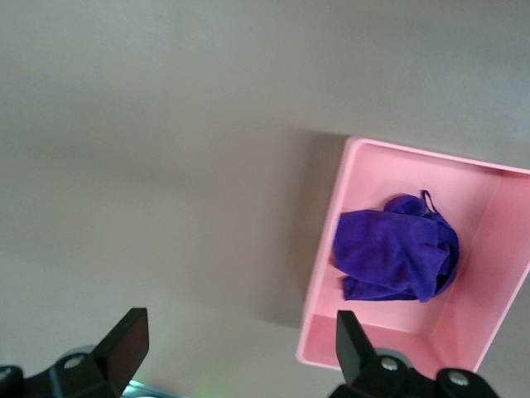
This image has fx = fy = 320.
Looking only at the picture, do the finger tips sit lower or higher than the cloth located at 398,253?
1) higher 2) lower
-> 2
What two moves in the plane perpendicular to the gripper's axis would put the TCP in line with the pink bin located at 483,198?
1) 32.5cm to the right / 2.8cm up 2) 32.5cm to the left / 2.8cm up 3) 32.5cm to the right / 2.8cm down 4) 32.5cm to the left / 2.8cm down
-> 1
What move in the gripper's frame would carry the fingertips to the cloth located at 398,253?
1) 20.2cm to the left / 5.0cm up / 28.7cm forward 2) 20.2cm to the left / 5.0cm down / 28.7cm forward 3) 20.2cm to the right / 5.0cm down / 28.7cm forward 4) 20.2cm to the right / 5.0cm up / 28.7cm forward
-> 3
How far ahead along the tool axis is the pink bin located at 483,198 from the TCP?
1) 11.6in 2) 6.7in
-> 1
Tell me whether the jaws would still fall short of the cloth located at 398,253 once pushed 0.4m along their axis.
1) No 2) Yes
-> 1
